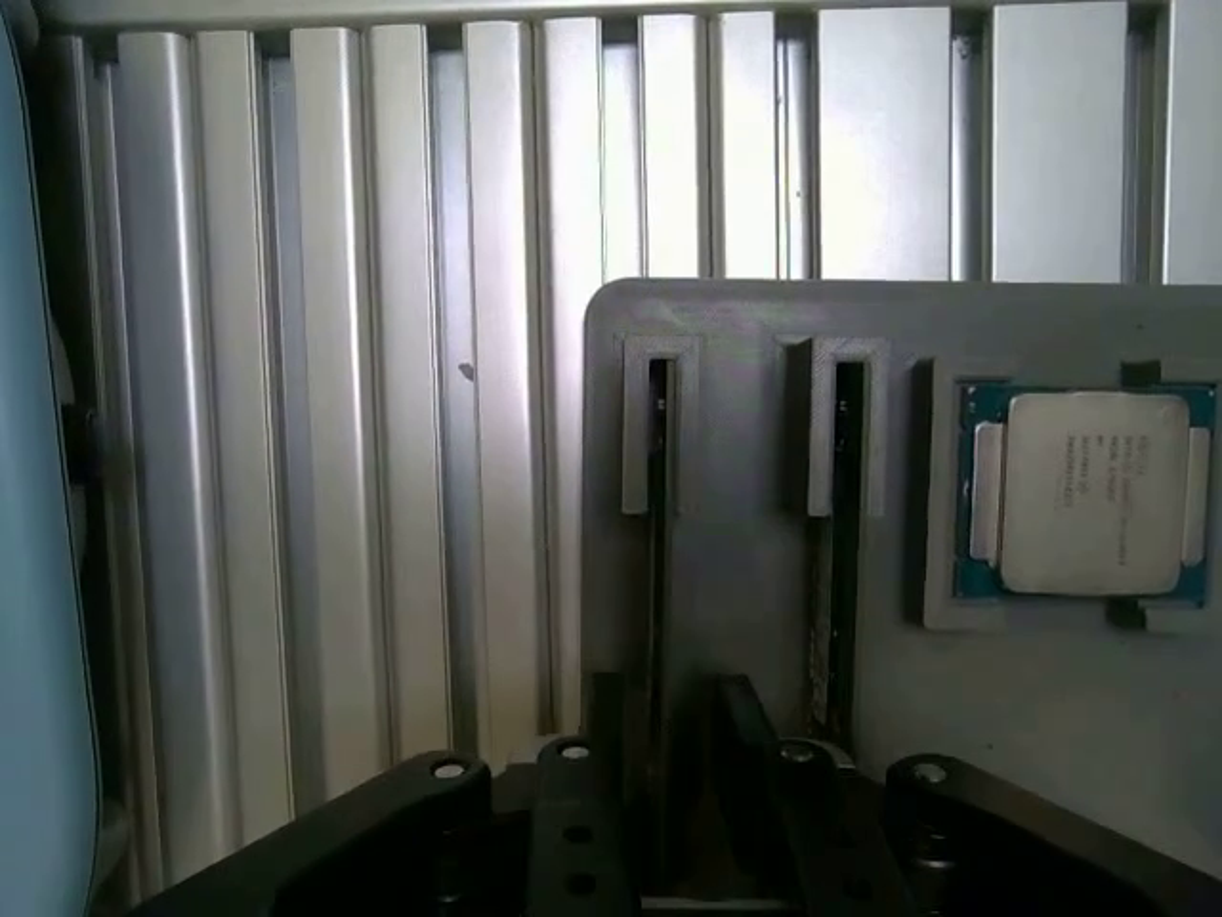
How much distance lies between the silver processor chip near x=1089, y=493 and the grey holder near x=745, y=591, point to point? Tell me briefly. It's about 74 millimetres.
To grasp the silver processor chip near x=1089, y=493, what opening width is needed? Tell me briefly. It's about 39 millimetres across.
